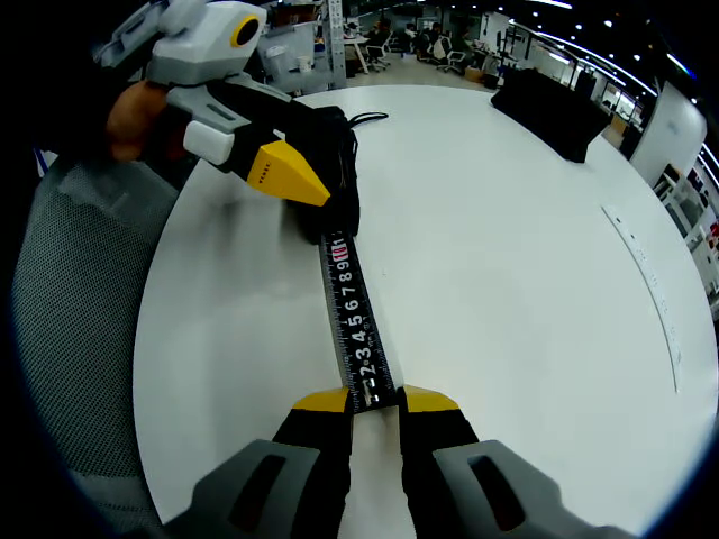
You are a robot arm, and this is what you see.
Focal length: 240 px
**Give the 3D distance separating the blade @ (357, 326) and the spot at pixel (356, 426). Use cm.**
The distance is about 5.8 centimetres.

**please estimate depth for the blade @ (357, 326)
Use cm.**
The camera is 13.0 centimetres from the blade @ (357, 326).

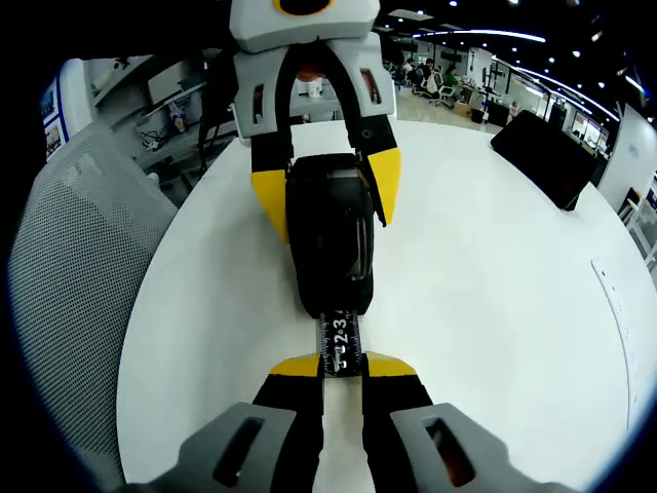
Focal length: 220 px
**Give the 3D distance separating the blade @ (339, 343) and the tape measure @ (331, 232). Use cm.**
The distance is about 6.5 centimetres.

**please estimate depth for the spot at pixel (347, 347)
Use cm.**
The camera is 11.9 centimetres from the spot at pixel (347, 347).

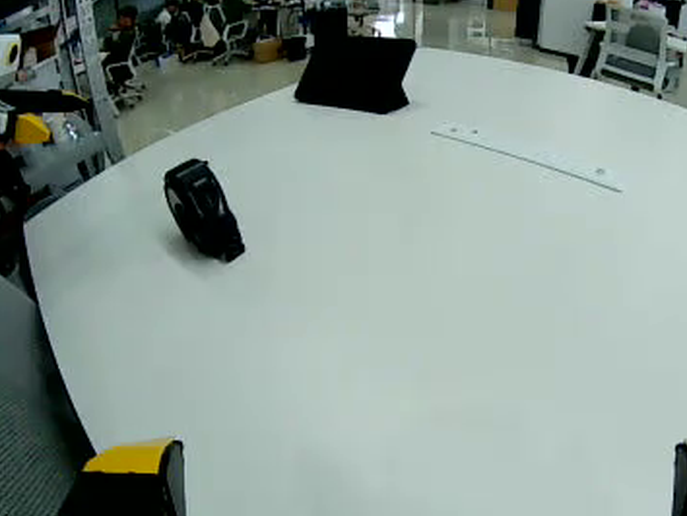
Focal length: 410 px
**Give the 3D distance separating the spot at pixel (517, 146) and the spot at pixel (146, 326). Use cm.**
The distance is about 52.5 centimetres.

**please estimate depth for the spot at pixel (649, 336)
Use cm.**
The camera is 26.3 centimetres from the spot at pixel (649, 336).

